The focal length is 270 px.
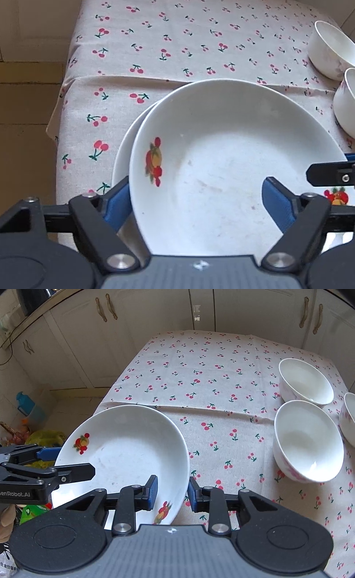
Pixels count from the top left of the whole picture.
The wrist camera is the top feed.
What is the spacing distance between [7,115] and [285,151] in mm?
872

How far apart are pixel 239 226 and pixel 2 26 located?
82.8 cm

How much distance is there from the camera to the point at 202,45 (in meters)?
0.320

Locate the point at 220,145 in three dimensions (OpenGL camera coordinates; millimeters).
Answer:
(32, -1, -204)

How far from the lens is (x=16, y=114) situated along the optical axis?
79.0 cm

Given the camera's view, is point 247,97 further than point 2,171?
No

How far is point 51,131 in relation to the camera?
278 millimetres

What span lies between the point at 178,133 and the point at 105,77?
0.107 meters

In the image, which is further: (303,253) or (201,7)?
(201,7)

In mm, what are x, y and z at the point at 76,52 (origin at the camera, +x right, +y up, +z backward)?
(-109, 95, -260)

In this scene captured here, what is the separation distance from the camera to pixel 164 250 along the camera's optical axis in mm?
133

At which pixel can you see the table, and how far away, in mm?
(168, 18), 329 mm

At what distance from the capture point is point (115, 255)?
6.6 centimetres

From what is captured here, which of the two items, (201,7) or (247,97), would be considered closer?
(247,97)

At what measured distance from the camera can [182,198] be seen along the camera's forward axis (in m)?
0.175

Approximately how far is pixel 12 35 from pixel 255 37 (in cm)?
71.1

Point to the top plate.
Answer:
(233, 164)

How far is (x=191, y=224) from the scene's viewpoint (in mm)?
166

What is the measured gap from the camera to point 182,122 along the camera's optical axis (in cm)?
19.0
